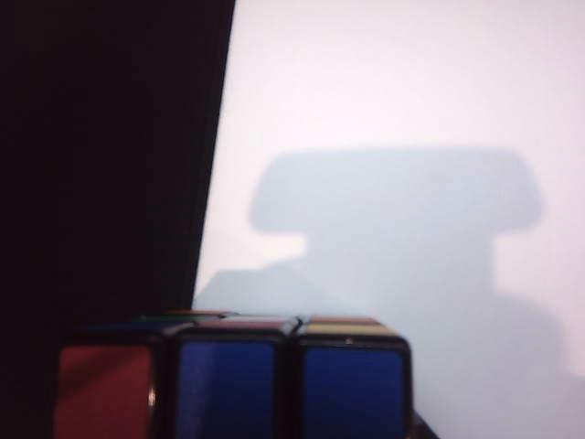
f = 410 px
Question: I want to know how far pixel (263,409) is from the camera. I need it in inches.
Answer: 2.7 in

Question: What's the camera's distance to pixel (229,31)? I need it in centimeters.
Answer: 14.0 cm

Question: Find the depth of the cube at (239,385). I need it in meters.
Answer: 0.071 m

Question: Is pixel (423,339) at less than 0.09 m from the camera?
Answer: no

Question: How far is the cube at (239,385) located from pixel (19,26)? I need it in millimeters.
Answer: 159 mm

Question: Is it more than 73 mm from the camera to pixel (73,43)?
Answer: yes

